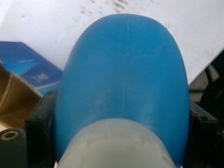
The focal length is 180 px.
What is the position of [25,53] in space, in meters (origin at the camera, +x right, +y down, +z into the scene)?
(-0.194, -0.068, 0.385)

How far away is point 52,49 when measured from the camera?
0.430 m

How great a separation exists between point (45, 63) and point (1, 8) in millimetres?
180

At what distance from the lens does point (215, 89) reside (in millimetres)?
604

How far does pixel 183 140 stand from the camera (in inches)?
3.08

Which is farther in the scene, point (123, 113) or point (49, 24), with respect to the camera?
point (49, 24)

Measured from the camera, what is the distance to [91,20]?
410mm

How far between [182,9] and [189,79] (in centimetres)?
15.1

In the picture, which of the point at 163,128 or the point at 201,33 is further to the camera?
the point at 201,33

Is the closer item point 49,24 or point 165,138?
point 165,138

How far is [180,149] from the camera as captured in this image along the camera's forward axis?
3.04 inches

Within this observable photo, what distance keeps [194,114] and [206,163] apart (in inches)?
0.83

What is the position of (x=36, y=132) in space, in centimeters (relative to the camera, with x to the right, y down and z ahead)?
(-3.1, 2.0, 7.0)

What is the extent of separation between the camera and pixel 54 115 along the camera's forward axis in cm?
7.9

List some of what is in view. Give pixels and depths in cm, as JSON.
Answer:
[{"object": "blue bottle", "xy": [125, 85], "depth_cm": 7.3}]

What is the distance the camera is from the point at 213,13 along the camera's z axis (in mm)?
389

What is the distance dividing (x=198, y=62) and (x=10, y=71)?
1.253 feet

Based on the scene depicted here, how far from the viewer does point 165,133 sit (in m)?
0.072
